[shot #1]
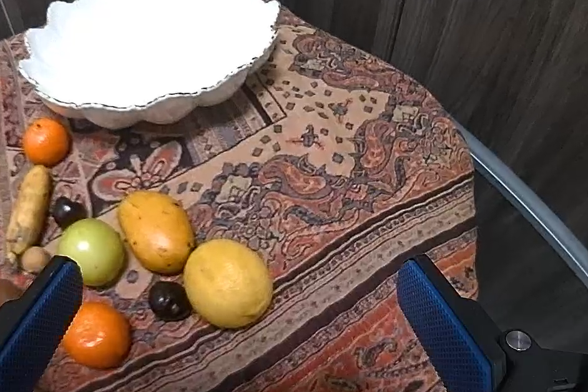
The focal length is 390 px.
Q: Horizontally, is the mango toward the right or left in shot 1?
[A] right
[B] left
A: B
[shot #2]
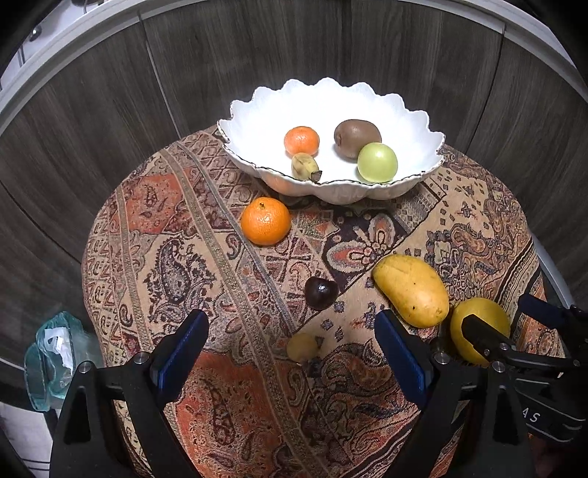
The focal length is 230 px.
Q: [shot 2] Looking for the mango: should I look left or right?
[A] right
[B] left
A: A
